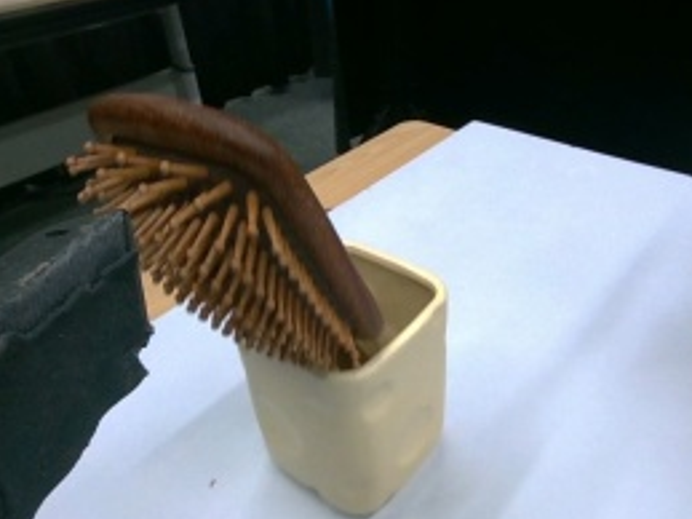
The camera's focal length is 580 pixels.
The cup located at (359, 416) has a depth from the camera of 24.8 centimeters.
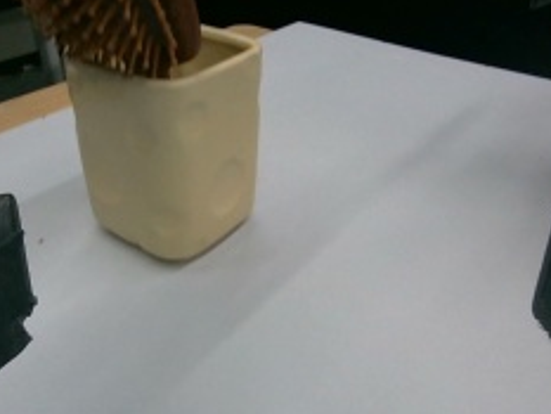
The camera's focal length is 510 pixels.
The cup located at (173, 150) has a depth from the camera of 24.3 centimeters.
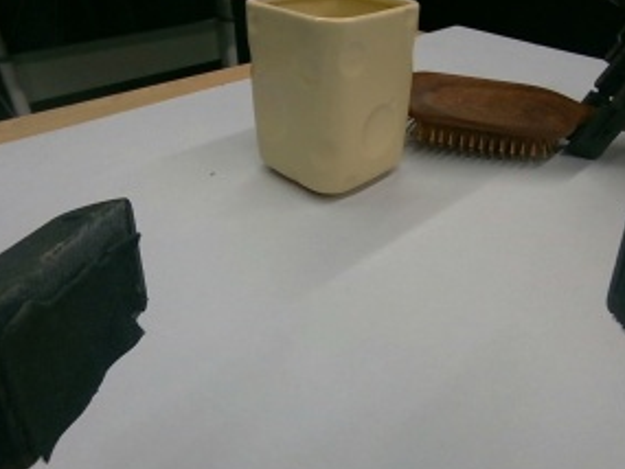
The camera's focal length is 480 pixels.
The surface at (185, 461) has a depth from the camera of 16.7 centimeters.
